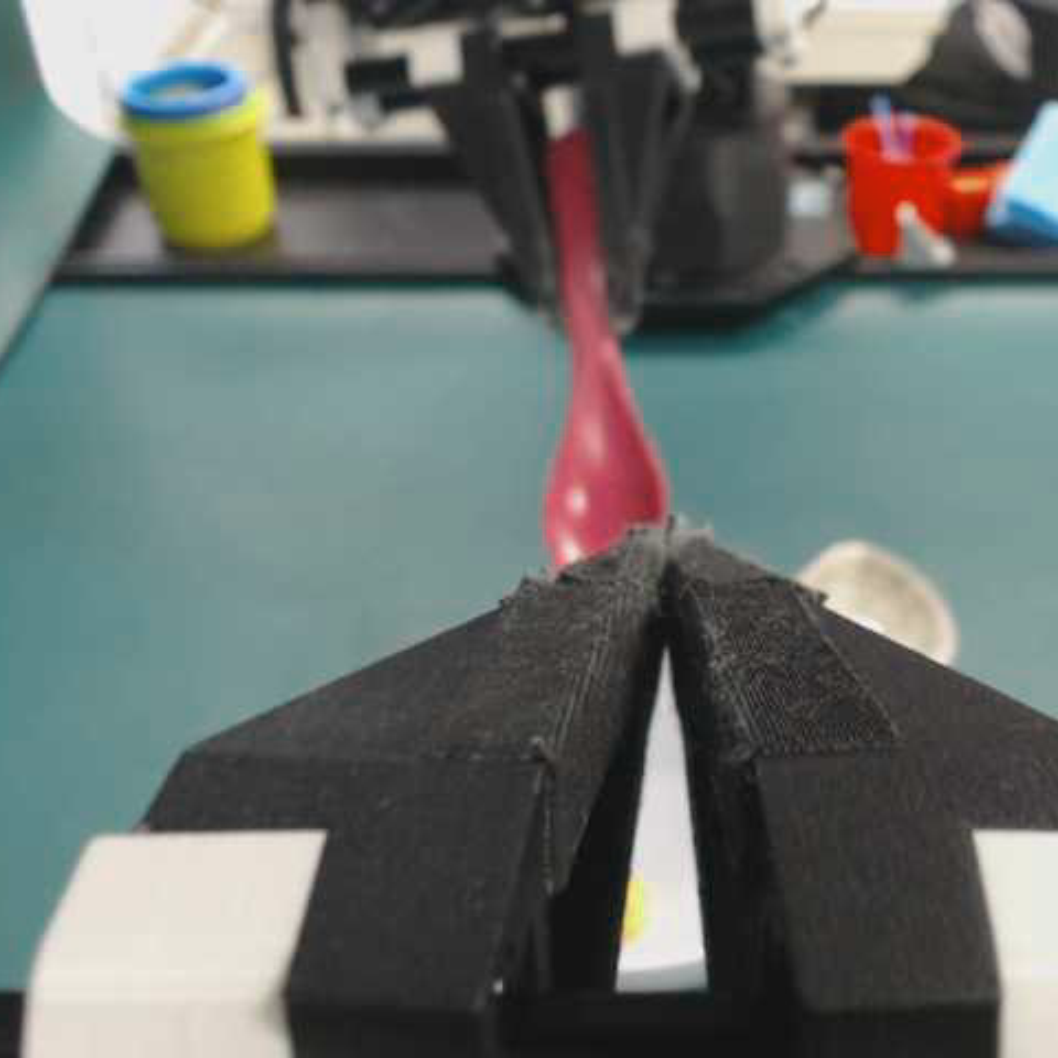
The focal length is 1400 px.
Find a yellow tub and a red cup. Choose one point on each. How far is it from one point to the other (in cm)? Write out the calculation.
Yellow tub: at (201, 150), depth: about 77.8 cm
Red cup: at (898, 179), depth: about 80.6 cm
Gap in the image plane: about 39.2 cm
Depth gap = 80.6 - 77.8 = 2.8 cm
Distance = sqrt(gap in the image plane^2 + depth gap^2) = sqrt(39.2^2 + 2.8^2) = 39.3 cm
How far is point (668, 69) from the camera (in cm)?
31.2
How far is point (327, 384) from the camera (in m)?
0.69
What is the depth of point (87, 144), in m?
0.86
